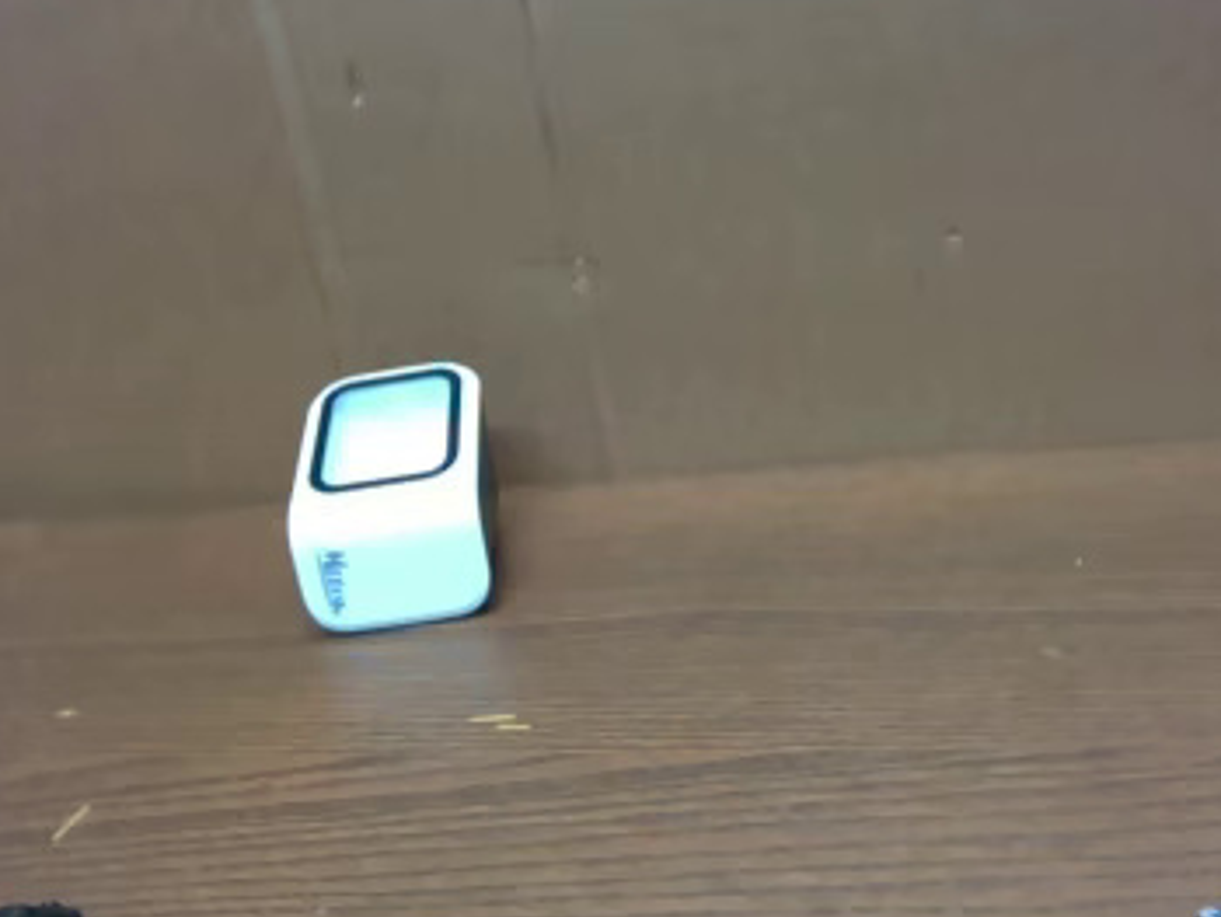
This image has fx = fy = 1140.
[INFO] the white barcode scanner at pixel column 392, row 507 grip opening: 0.094 m.
